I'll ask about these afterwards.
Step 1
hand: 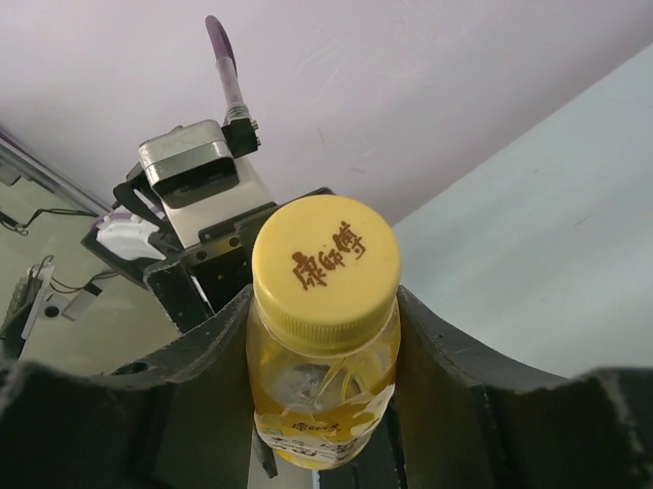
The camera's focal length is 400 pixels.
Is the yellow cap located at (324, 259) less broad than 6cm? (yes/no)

Yes

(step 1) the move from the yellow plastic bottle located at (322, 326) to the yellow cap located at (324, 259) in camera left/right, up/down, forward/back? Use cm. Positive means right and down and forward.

[+0.0, -1.4, +0.8]

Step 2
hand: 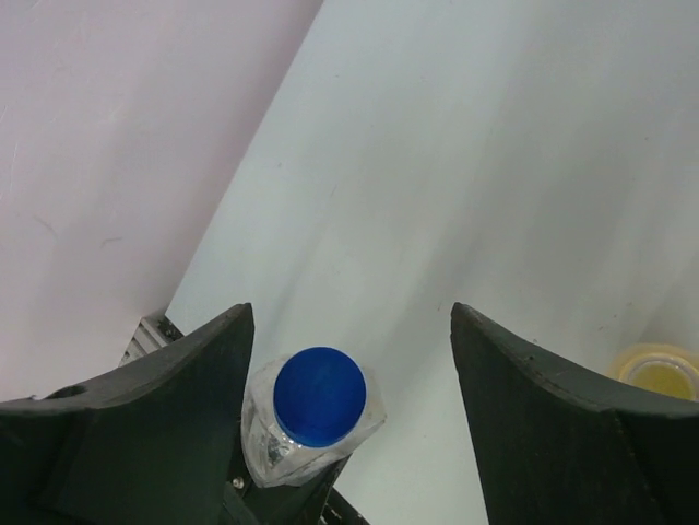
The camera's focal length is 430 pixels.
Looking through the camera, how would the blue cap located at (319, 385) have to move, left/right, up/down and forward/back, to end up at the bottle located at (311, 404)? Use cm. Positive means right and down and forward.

[-0.2, +0.6, -0.1]

